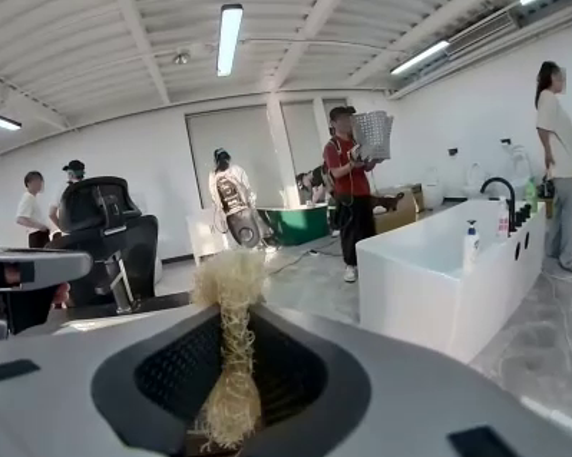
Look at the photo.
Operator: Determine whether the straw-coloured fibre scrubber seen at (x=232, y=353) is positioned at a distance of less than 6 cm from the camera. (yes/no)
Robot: no
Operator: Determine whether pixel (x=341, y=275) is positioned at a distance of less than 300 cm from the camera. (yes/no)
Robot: yes
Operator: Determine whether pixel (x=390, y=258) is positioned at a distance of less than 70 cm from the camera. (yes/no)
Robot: no
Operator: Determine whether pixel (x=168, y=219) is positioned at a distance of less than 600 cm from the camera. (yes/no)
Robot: yes
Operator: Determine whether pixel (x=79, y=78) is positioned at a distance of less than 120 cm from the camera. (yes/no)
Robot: no
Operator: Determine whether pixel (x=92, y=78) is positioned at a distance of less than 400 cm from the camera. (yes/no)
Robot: yes
